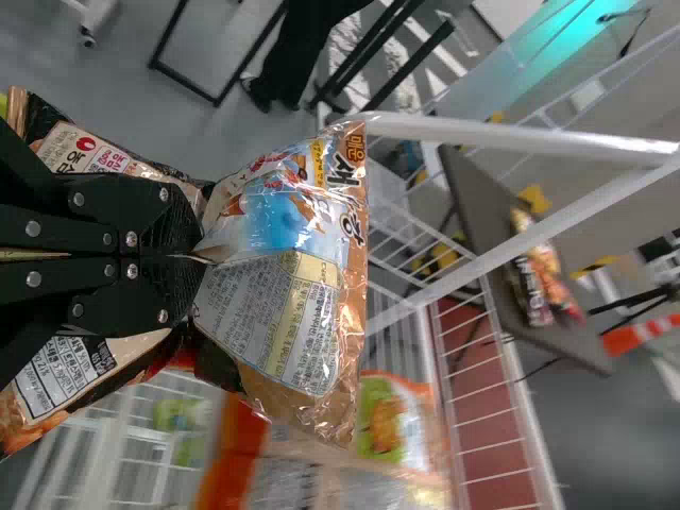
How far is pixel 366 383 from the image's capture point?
1.035 ft

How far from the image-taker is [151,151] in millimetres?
1626

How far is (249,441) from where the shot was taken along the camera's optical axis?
0.258 metres

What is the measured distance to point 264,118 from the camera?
2.189 meters

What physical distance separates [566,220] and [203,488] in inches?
16.05

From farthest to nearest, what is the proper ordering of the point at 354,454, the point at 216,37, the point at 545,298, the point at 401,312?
the point at 216,37 > the point at 545,298 > the point at 401,312 > the point at 354,454

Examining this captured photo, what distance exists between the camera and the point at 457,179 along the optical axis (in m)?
1.419

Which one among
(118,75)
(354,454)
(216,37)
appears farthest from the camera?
(216,37)

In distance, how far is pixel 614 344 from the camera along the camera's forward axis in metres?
3.696

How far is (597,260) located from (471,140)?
92.71 inches

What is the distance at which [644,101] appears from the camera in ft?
5.695

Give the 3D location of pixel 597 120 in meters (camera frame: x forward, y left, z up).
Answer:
(1.863, -1.135, 0.594)

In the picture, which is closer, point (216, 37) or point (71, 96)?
point (71, 96)

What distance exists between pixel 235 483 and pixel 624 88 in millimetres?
2156

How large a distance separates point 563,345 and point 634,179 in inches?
42.06

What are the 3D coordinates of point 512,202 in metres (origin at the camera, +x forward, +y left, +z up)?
(1.660, -0.667, 0.200)

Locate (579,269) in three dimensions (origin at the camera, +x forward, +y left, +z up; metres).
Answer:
(2.388, -1.347, -0.097)

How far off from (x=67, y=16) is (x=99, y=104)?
1.400ft

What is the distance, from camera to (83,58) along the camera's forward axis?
1.607 m

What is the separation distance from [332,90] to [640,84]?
5.672 ft

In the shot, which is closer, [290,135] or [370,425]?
[370,425]

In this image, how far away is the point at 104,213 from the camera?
12.4 cm

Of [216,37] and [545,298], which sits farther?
[216,37]
